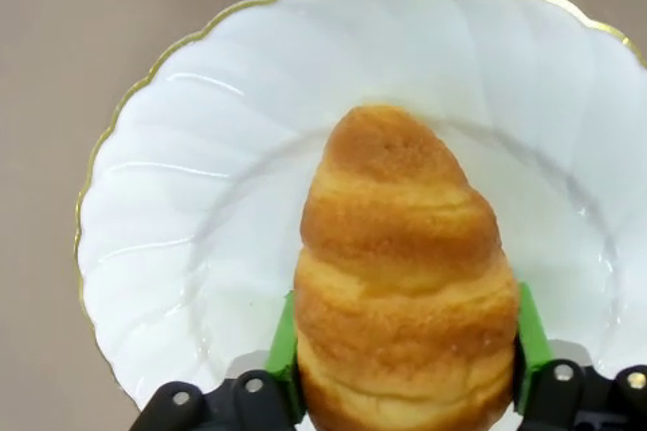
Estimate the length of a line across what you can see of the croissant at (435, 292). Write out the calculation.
Physical size ≈ 5.6 cm
Opposite edges: (294, 287), (520, 296)
Size in pixels = √((520 - 294)² + (296 - 287)²) = 226 px
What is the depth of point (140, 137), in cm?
12.6
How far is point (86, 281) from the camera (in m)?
0.145
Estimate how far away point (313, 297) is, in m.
0.110
